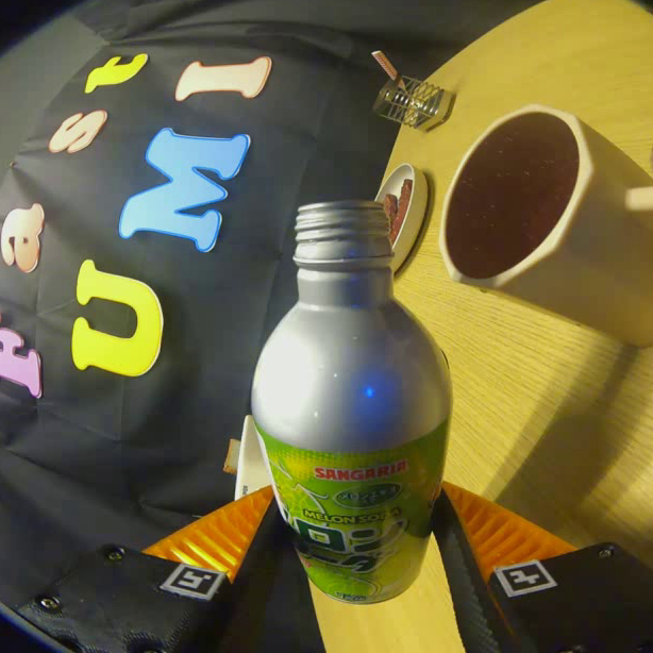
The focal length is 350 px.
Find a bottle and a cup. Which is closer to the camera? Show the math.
Bottle: pixel (353, 373), depth ≈ 8.5 cm
Cup: pixel (514, 238), depth ≈ 13.5 cm
Comparison: 8.5 < 13.5
Closer to the camera: bottle
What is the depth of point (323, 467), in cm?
8.8
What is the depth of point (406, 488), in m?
0.096
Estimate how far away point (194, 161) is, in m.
0.607
